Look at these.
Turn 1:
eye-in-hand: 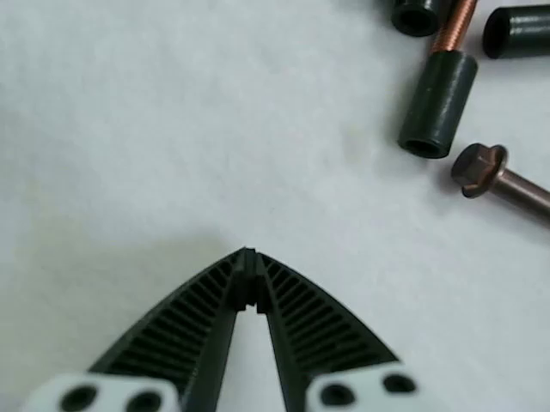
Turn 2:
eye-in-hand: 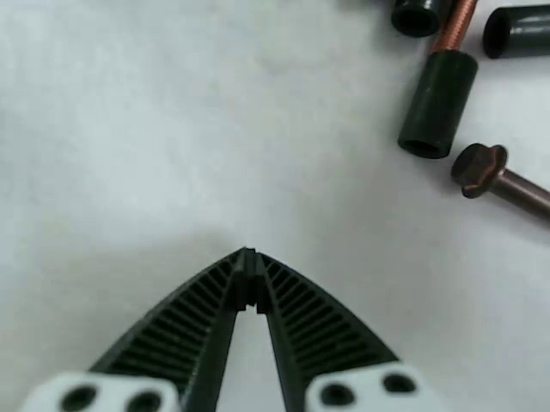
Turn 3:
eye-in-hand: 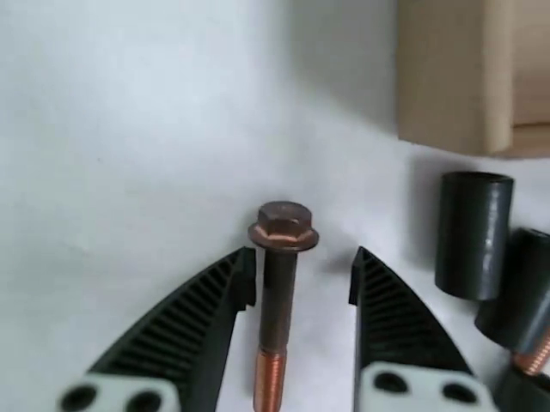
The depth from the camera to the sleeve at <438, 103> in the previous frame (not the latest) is thirteen centimetres.
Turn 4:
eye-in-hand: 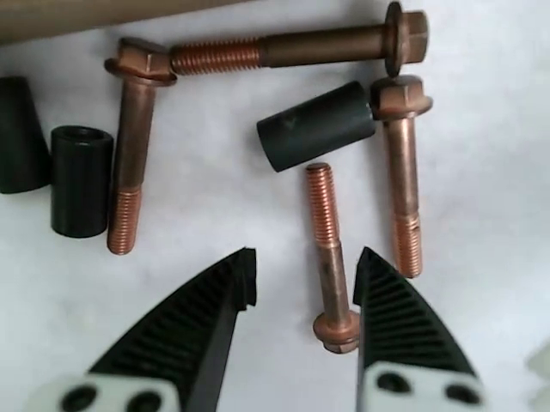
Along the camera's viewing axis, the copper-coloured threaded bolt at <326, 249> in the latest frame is fifteen centimetres out.
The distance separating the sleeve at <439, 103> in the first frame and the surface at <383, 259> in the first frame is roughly six centimetres.
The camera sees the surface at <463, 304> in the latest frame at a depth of seventeen centimetres.
